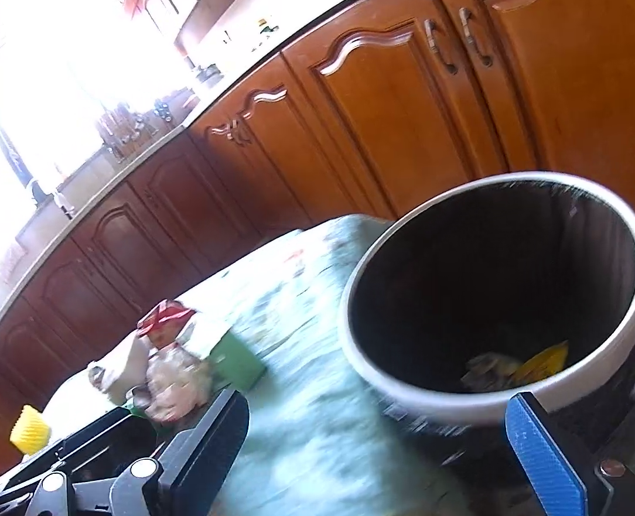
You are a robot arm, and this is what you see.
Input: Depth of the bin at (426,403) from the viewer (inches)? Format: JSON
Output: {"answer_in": 5.6}
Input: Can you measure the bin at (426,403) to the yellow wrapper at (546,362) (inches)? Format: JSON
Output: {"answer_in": 6.8}
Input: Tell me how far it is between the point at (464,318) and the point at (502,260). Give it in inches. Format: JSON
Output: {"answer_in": 2.4}
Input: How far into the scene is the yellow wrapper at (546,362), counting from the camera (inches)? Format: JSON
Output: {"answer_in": 9.6}
